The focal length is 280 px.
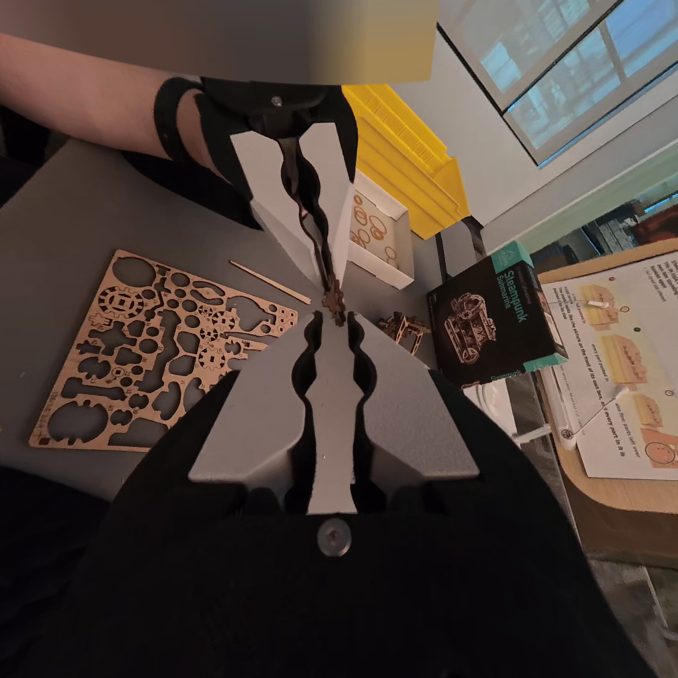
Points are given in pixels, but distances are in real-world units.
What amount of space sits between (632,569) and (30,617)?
393.2 centimetres

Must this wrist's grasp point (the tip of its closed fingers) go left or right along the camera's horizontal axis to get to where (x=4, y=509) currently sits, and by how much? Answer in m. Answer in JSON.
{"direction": "left", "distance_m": 0.180}

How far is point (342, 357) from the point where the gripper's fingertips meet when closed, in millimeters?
218

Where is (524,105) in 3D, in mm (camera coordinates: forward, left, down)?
(2461, -1605, -2024)

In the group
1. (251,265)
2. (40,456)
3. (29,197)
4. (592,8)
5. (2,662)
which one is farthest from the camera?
(592,8)

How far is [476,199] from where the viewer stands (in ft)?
10.259

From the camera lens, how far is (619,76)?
2270 mm

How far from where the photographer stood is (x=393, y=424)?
76 millimetres

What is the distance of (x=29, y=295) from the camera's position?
0.681 ft

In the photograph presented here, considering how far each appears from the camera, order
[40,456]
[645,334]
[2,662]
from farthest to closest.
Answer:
[645,334]
[40,456]
[2,662]

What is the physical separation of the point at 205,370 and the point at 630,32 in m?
3.659

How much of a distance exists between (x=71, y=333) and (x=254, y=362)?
0.679 feet

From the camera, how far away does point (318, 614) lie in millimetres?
42

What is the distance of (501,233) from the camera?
10.529 ft

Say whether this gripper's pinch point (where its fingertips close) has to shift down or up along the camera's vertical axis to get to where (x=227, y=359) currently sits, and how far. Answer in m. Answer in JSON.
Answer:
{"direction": "down", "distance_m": 0.033}

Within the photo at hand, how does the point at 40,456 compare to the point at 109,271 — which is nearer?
the point at 40,456

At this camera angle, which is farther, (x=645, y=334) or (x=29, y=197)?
(x=645, y=334)

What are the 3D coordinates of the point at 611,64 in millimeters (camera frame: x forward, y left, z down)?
(2220, -2123, -2143)

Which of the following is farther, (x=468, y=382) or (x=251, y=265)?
(x=468, y=382)

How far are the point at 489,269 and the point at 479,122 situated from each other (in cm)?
293.1

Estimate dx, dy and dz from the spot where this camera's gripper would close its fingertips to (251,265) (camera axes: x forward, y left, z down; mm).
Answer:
(182, 101, -74)

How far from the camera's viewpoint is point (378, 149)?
0.472 metres

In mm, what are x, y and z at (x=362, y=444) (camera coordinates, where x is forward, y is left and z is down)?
(72, -6, 27)

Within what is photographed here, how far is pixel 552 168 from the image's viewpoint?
2830mm

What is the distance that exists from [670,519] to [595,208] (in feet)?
8.581

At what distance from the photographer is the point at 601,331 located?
0.394 metres

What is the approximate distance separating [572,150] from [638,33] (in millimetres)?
758
